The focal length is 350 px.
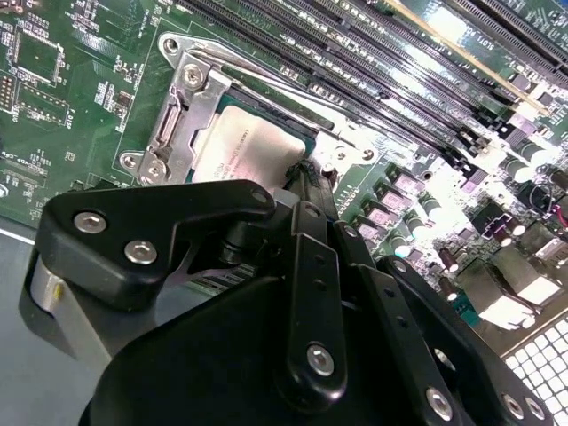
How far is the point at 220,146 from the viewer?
5.96 inches

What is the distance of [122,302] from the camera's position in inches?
2.74

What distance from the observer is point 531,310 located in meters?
0.176

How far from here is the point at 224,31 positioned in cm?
13.4

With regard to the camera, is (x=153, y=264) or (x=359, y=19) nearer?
(x=153, y=264)

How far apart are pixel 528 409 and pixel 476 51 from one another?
0.125 m

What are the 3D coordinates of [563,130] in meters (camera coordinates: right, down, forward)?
(0.128, -0.036, 0.158)

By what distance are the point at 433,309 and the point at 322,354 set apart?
5.5 centimetres

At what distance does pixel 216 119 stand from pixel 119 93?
4.3 centimetres

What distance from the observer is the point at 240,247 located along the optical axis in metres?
0.108

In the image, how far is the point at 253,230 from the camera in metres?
0.108

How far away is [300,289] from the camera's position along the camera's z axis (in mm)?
78

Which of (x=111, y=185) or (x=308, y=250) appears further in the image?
(x=111, y=185)

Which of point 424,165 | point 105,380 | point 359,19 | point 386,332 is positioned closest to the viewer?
point 105,380

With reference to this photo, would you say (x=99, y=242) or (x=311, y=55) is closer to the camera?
(x=99, y=242)

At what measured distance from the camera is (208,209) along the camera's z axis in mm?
95

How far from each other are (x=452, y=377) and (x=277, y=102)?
0.378ft

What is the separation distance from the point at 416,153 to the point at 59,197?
0.143 m

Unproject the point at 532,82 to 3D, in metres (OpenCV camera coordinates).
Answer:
(0.104, -0.053, 0.145)

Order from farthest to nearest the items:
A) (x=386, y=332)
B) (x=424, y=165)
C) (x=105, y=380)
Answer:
1. (x=424, y=165)
2. (x=386, y=332)
3. (x=105, y=380)

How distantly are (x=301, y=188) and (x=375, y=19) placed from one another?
2.76 inches

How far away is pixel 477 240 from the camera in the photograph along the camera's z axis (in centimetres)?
19.2

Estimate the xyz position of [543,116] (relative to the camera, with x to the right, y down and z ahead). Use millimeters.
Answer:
(116, -42, 154)
